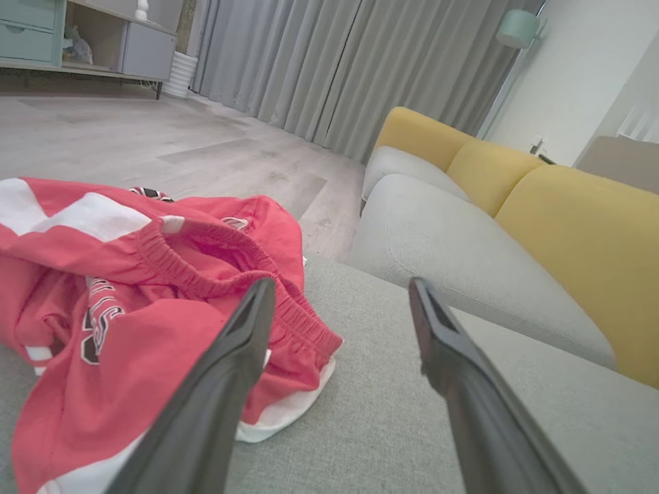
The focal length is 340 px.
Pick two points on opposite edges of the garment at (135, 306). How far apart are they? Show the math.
True span ≈ 21.7 cm
Edge pixels: (10, 347), (301, 254)
Span in pixels = √((301 - 10)² + (347 - 254)²) = 305 px
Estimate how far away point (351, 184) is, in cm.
259.0
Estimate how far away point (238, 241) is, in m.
0.263
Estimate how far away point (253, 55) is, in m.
3.325
